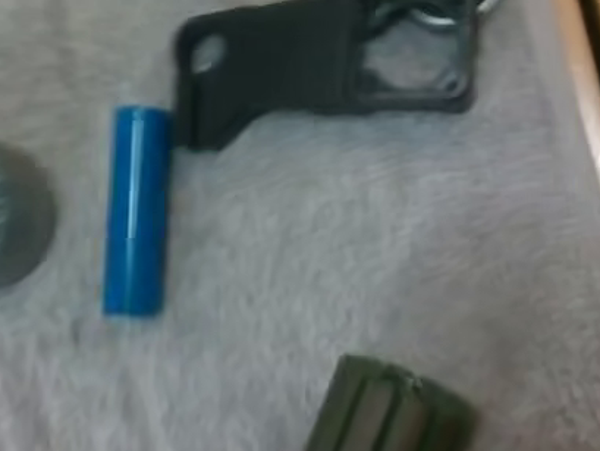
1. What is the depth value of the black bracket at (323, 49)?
0.265 meters.
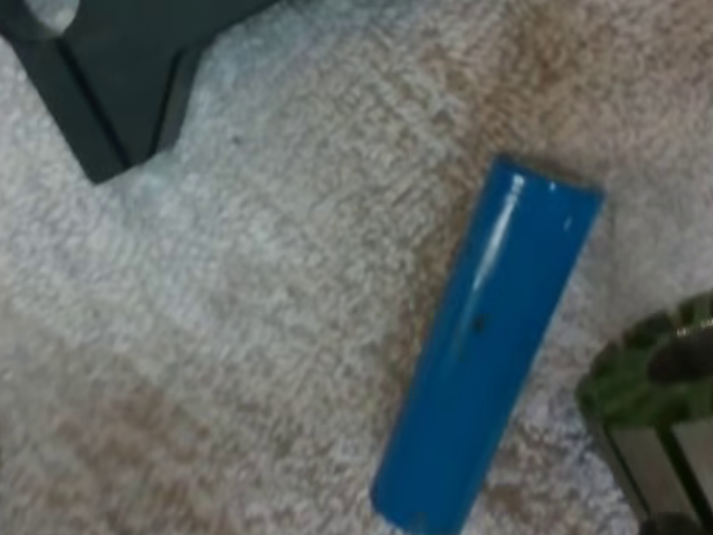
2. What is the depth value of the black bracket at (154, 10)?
0.144 meters.
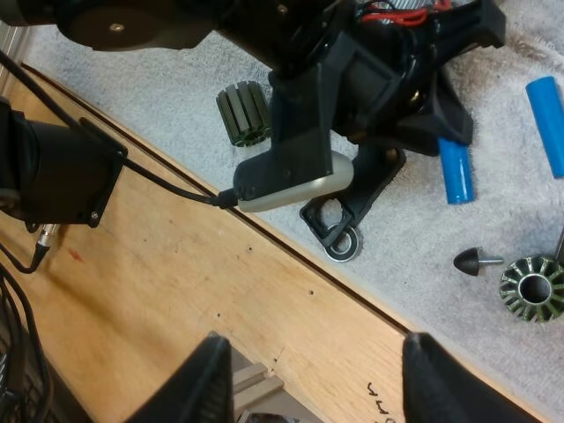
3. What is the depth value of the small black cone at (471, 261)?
0.365 meters.
